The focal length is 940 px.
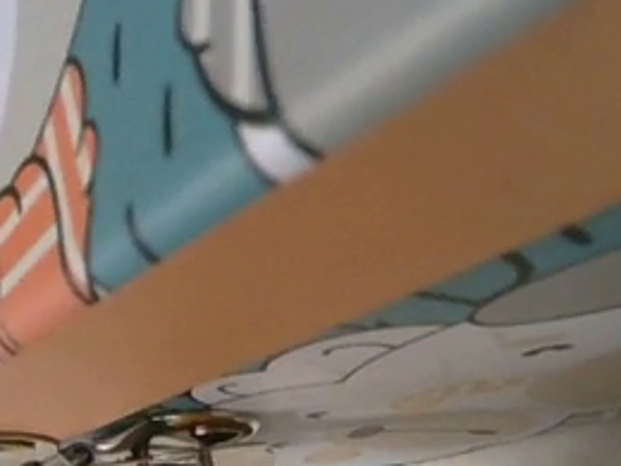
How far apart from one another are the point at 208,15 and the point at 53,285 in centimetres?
1.9

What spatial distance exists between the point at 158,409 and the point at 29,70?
33 mm

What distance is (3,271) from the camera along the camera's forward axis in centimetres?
6.0

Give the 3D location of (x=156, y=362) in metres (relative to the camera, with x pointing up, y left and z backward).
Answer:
(-0.009, 0.010, -0.063)

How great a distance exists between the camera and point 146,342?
59mm

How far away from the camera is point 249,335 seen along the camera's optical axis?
0.060 m

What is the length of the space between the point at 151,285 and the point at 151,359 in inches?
0.53

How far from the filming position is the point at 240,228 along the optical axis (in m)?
0.045

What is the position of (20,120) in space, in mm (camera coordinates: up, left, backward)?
(8, 20, -63)

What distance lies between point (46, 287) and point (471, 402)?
0.047m

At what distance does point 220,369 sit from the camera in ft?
0.217

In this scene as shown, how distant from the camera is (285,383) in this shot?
0.074m

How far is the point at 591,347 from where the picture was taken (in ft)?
0.242

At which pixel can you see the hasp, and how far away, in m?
[163,443], 0.089 m

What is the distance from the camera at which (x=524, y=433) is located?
0.110 meters
